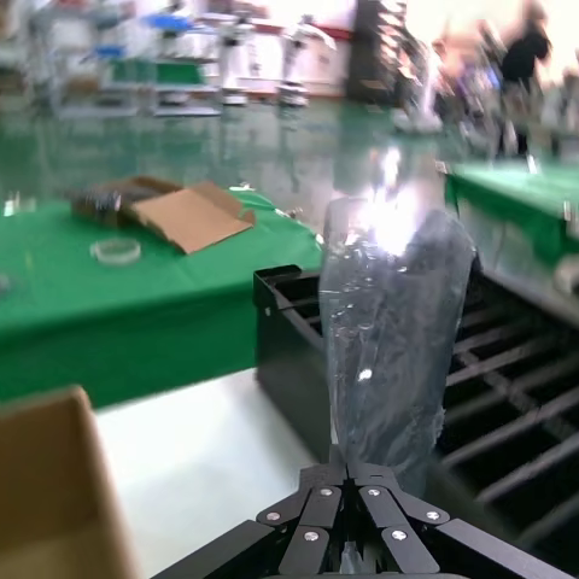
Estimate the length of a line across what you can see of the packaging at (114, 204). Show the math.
Real size ~ 26.4 cm
Opposite edges: (75, 213), (181, 189)
Size in pixels = sqrt((181 - 75)**2 + (213 - 189)**2) = 109 px
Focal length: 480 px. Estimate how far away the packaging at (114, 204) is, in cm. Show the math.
Distance from the camera = focal length * real size / size in pixels = 480 * 26.4 / 109 = 116.3 cm
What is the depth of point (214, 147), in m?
4.91
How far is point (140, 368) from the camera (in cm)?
86.8
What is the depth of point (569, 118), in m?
4.35
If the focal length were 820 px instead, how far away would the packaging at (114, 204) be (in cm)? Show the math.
Distance from the camera = focal length * real size / size in pixels = 820 * 26.4 / 109 = 198.6 cm
